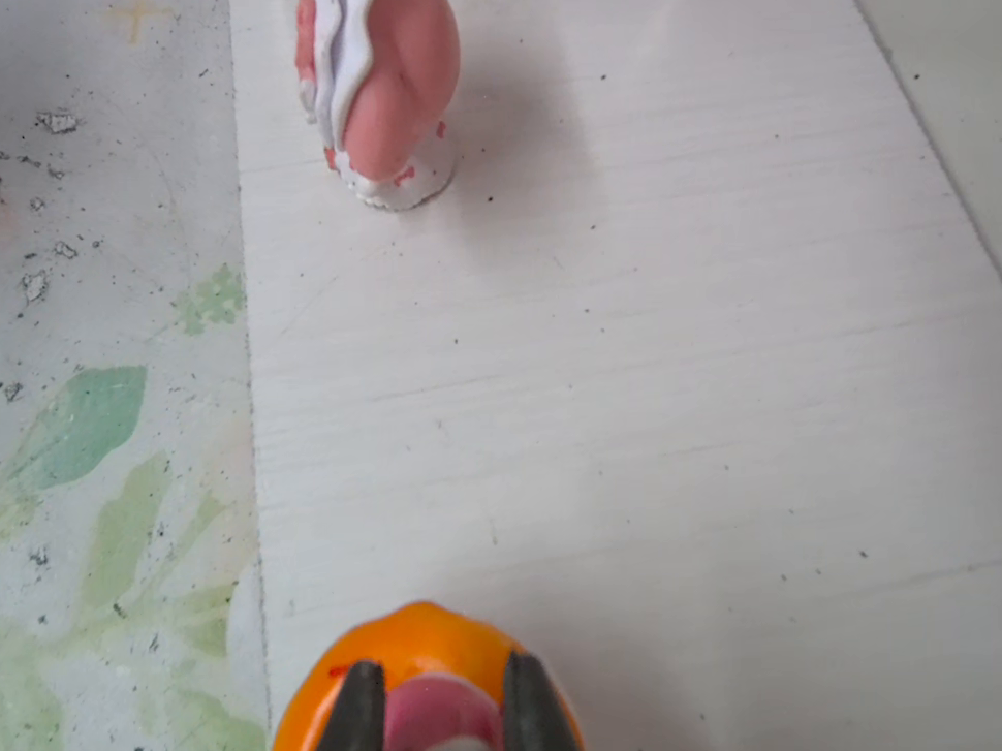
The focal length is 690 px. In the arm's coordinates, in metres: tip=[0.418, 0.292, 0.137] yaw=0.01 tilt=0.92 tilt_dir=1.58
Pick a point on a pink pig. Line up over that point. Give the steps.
Pink pig: at (377, 24)
Spot straight below the gripper: (434, 682)
Gap right in the picture: about -0.012 m
Gap up in the picture: about 0.116 m
Picture right, in the arm's axes = (cos(yaw), sin(yaw)) = (cos(0.01), sin(0.01)) = (1.000, 0.010)
Picture up, in the arm's axes = (-sin(yaw), cos(yaw)) = (-0.010, 1.000)
Move = gap right * picture right + gap up * picture up = -0.012 * (1.000, 0.010) + 0.116 * (-0.010, 1.000) = (-0.013, 0.116) m
New position = tip + move = (0.418, 0.292) + (-0.013, 0.116) = (0.405, 0.408) m
Length of the move = sqrt((-0.013)^2 + 0.116^2) = 0.117 m
Lined up already (within 0.02 m)? 0.117 >= 0.02, so no
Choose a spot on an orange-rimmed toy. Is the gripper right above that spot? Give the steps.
Orange-rimmed toy: at (418, 639)
Spot straight below the gripper: (434, 682)
Gap right in the picture: about -0.003 m
Gap up in the picture: about 0.008 m
Picture right, in the arm's axes = (cos(yaw), sin(yaw)) = (cos(0.01), sin(0.01)) = (1.000, 0.010)
Picture up, in the arm's axes = (-sin(yaw), cos(yaw)) = (-0.010, 1.000)
Move = gap right * picture right + gap up * picture up = -0.003 * (1.000, 0.010) + 0.008 * (-0.010, 1.000) = (-0.003, 0.008) m
New position = tip + move = (0.418, 0.292) + (-0.003, 0.008) = (0.415, 0.300) m
Length of the move = sqrt((-0.003)^2 + 0.008^2) = 0.009 m
Lined up (within 0.02 m)? 0.009 < 0.02, so yes
